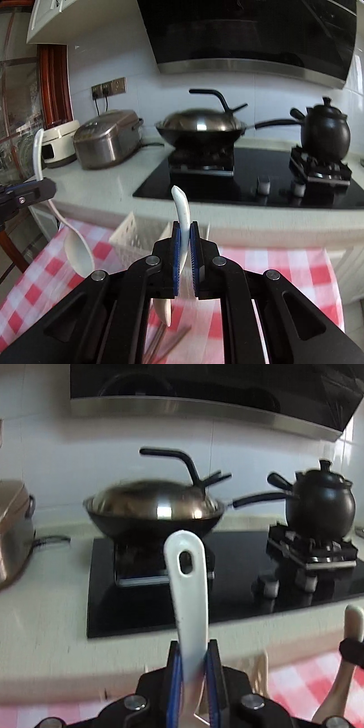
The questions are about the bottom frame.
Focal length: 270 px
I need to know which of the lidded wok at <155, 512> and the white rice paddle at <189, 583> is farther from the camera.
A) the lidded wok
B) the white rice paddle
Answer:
A) the lidded wok
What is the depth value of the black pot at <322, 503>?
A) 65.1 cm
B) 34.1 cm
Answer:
A) 65.1 cm
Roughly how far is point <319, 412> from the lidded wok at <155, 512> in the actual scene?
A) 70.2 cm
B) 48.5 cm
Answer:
A) 70.2 cm
